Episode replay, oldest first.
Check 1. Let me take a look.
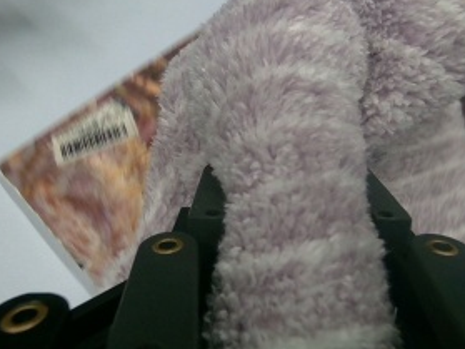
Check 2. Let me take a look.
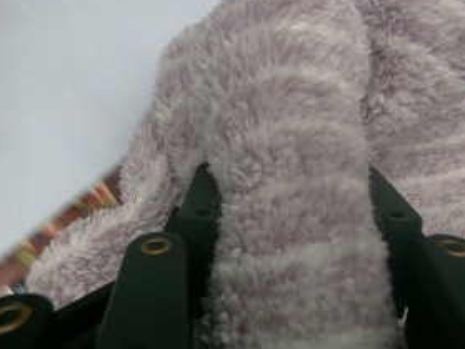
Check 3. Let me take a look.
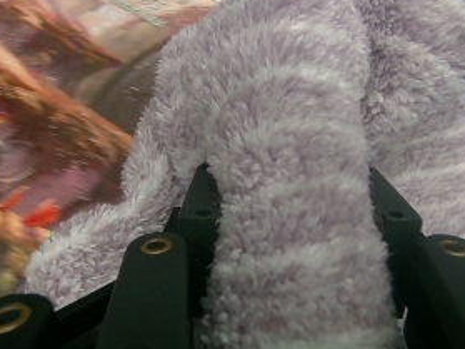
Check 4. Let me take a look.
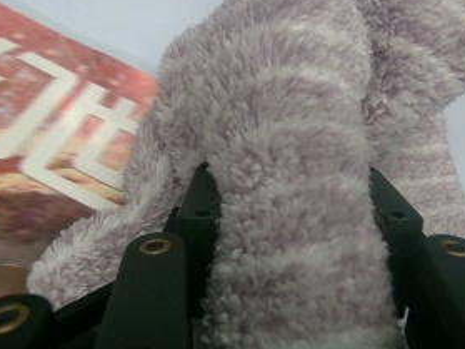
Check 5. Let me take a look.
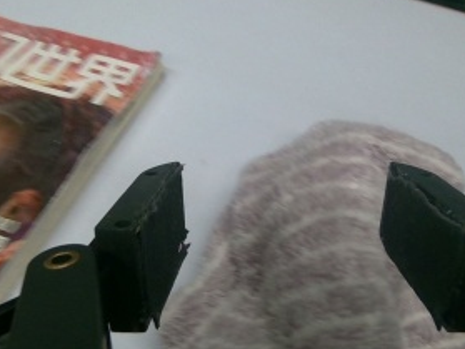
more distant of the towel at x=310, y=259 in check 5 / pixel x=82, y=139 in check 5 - pixel x=82, y=139 in check 5
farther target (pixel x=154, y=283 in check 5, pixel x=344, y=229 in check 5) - pixel x=344, y=229 in check 5
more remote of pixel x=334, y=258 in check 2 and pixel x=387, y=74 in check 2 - pixel x=387, y=74 in check 2
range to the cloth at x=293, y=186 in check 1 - 7.0 cm
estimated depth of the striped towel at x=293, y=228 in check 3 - 6.3 cm
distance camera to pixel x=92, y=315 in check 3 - 6.8 cm
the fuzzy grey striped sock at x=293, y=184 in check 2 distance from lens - 6.7 cm
